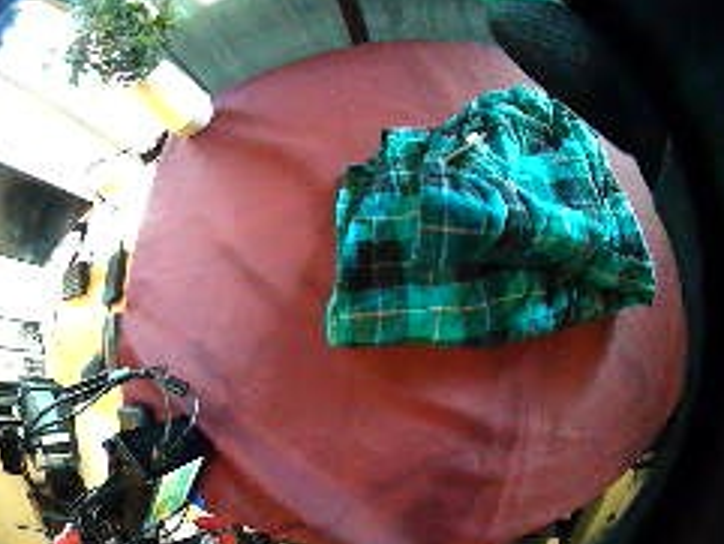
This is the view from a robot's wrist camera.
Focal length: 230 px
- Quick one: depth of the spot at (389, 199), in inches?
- The camera is separated from the spot at (389, 199) by 7.8 in.
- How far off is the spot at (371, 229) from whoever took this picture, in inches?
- The distance between the lens and the spot at (371, 229) is 7.5 in.
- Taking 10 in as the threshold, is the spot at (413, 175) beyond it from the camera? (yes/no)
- no
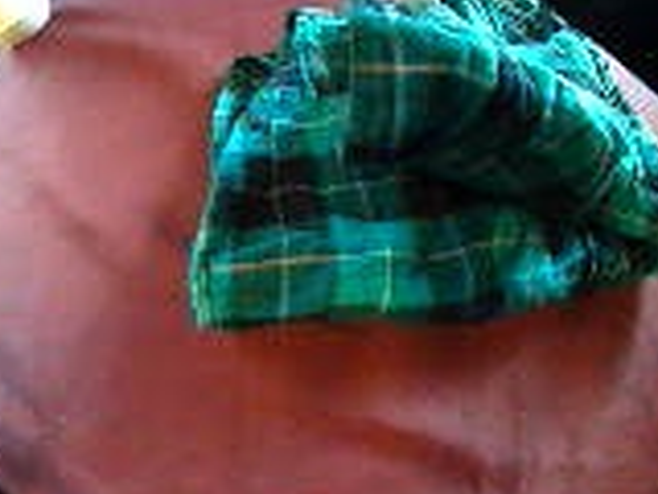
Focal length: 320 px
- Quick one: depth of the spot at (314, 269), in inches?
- The camera is separated from the spot at (314, 269) by 5.1 in.
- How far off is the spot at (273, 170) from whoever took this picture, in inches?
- The distance between the lens and the spot at (273, 170) is 6.0 in.
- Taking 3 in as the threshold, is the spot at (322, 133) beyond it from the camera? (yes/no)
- yes
